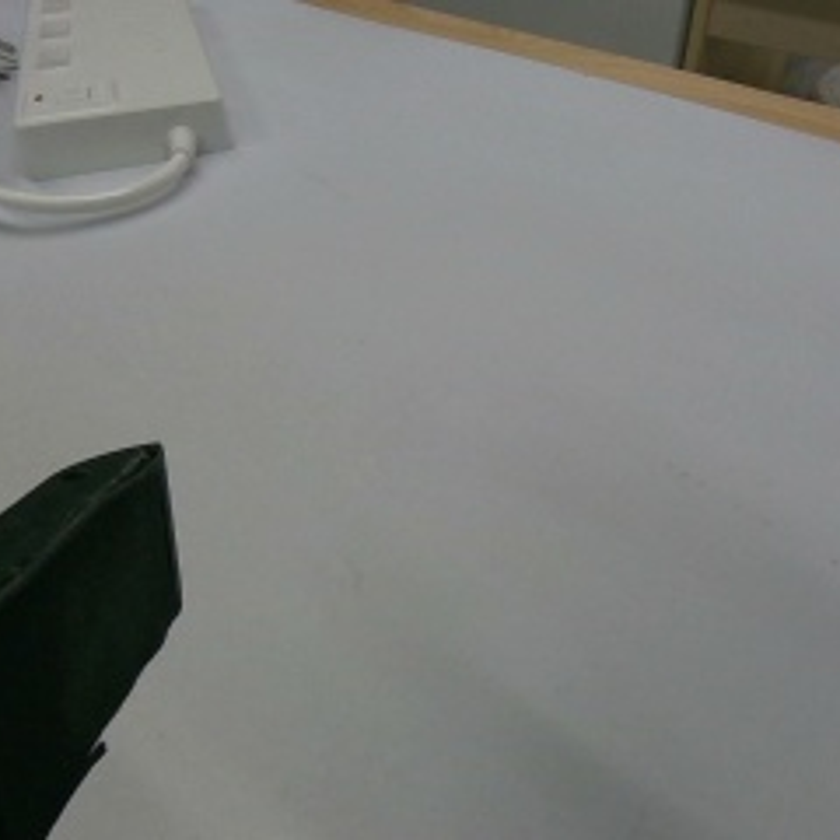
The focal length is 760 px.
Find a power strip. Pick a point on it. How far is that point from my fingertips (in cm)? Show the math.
Where the fingertips would meet: at (521, 463), depth ≈ 11.2 cm
Power strip: at (113, 61), depth ≈ 36.1 cm
Ahead = object depth - fingertip depth = 36.1 - 11.2 = 24.9 cm
Right of the fingertips ≈ -17.4 cm
Down from the fingertips ≈ -17.7 cm
Total distance = sqrt(ahead^2 + right^2 + down^2) = sqrt(24.9^2 + (-17.4)^2 + (-17.7)^2) = 35.2 cm
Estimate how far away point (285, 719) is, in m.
0.156
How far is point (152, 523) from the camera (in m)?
0.088
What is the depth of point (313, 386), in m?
0.230
